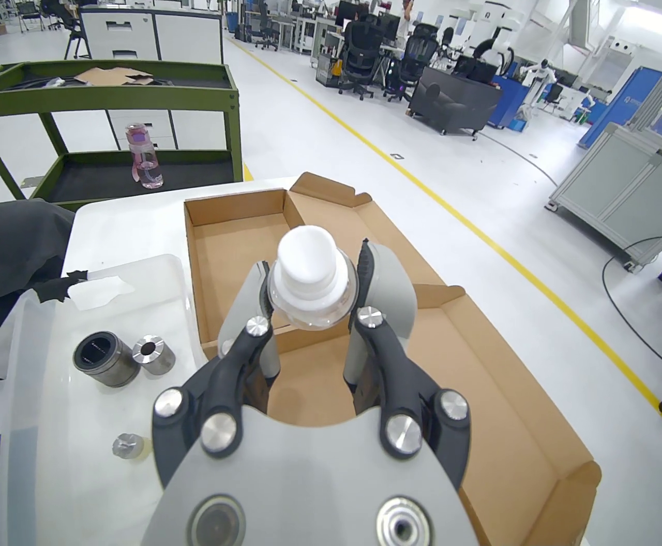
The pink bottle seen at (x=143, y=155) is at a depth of 2.7 ft.
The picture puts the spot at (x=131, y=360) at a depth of 1.1 ft.
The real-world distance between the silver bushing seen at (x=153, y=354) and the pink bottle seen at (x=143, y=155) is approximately 2.7 ft.
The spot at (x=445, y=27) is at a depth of 9.7 ft.
